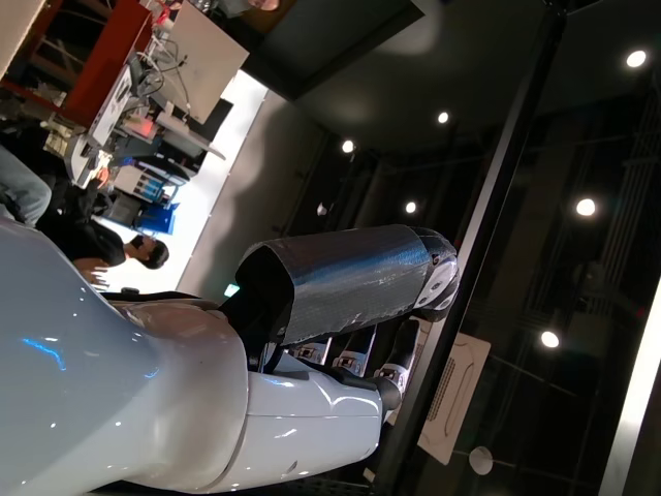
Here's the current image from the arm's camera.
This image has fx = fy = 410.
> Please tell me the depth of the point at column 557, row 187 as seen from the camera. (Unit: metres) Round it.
3.65m
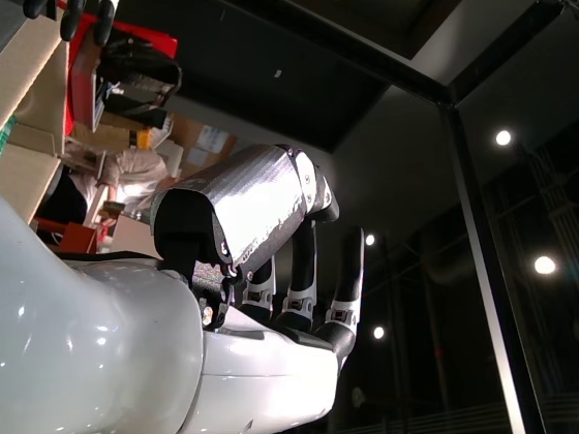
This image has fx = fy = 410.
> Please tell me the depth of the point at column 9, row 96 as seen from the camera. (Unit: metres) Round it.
0.27m
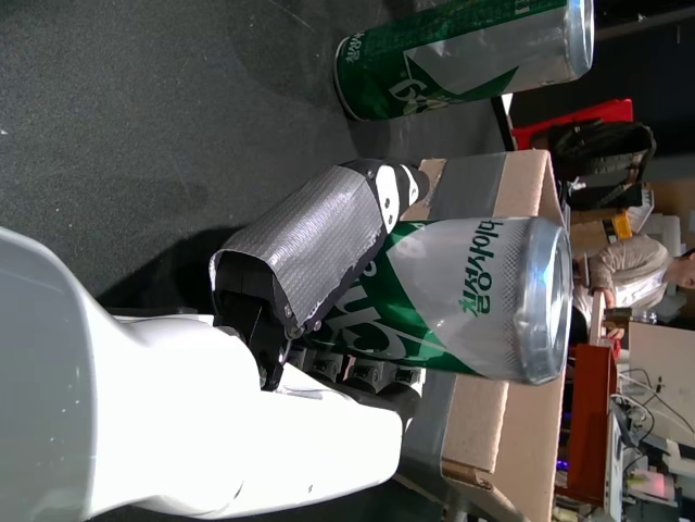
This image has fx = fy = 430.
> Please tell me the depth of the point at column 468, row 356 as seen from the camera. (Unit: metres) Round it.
0.13m
